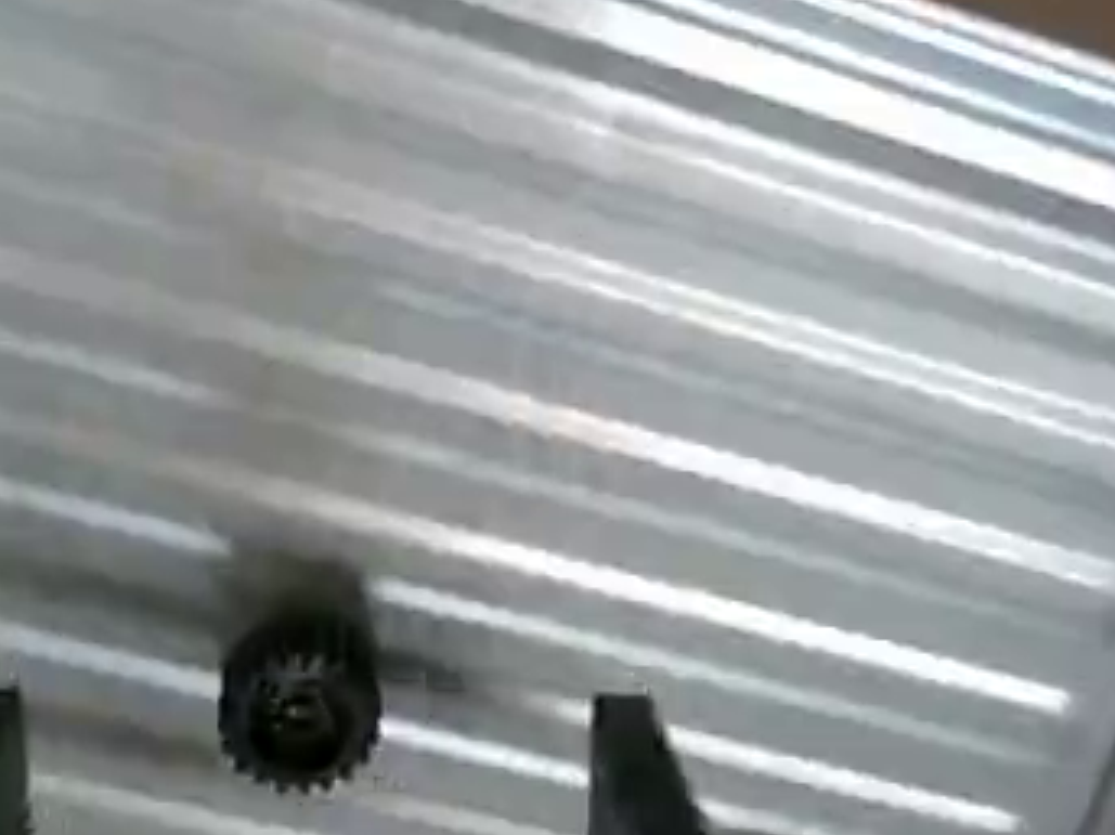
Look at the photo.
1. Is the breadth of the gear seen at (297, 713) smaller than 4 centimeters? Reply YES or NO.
YES.
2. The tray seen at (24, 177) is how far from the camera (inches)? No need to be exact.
It's about 6 inches away.
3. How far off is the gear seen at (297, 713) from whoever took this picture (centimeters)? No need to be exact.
The camera is 16 centimeters from the gear seen at (297, 713).
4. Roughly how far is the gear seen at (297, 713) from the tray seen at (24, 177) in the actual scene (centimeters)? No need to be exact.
Best guess: 8 centimeters.
